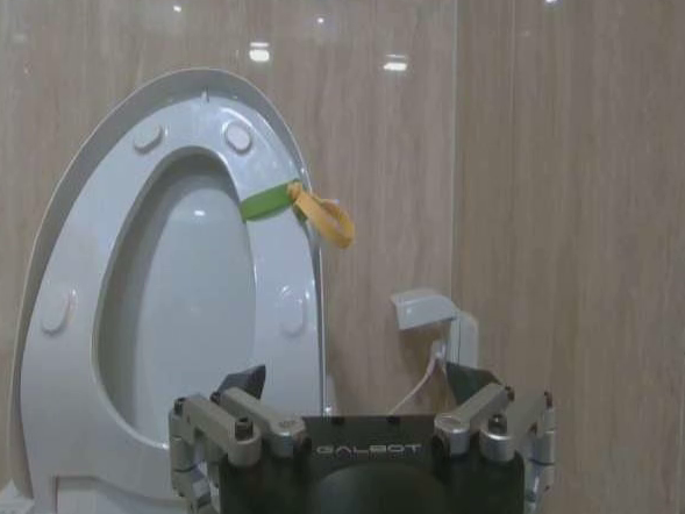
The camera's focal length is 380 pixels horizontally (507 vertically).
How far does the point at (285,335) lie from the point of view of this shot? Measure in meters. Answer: The camera is 0.470 meters from the point at (285,335).
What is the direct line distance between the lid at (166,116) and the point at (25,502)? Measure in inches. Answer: About 16.0 inches.
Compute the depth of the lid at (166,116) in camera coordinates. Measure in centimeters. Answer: Its depth is about 54.8 centimeters.
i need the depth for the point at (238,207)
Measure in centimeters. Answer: Around 55.8 centimeters.
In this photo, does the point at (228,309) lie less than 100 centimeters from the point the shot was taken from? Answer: Yep
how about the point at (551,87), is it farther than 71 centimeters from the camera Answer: Nope
